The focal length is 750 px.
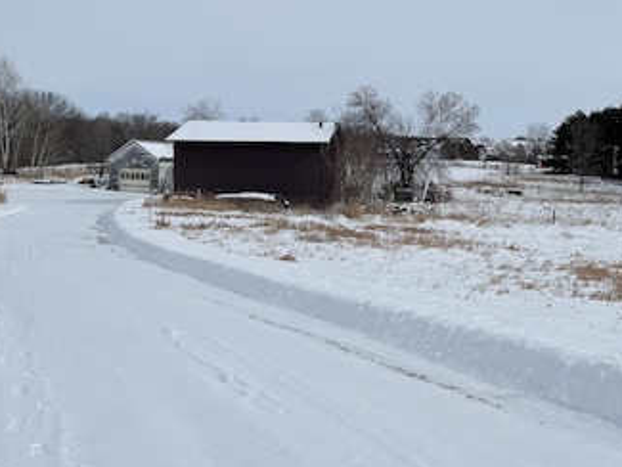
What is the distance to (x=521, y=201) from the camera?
177 ft

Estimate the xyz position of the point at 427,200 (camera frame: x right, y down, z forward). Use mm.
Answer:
(8225, -2363, 52452)

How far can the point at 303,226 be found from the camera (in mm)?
29229

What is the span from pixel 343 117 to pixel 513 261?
42.7m

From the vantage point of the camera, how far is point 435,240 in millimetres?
25002

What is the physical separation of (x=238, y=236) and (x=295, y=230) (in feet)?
11.2

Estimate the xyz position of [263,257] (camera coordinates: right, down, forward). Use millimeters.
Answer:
(-1143, 570, 18445)

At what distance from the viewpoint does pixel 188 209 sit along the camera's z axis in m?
37.9

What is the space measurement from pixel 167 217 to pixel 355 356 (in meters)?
24.1

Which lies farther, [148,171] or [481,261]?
[148,171]

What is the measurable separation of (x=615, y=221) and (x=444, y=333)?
31.9 metres

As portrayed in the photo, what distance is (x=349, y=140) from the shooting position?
1963 inches

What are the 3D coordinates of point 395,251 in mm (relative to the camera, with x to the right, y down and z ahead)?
(2320, 490, 20567)

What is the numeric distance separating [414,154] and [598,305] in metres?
43.4

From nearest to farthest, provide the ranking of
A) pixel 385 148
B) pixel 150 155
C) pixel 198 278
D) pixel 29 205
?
pixel 198 278, pixel 29 205, pixel 385 148, pixel 150 155

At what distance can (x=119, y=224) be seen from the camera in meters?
28.1

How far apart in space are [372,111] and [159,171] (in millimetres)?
21591

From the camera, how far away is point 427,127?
188 ft

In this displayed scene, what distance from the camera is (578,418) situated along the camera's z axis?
273 inches

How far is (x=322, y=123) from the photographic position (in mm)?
48484

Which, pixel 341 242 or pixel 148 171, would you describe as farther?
pixel 148 171

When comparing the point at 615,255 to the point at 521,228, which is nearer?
the point at 615,255

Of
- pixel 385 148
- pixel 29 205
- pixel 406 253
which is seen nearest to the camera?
pixel 406 253
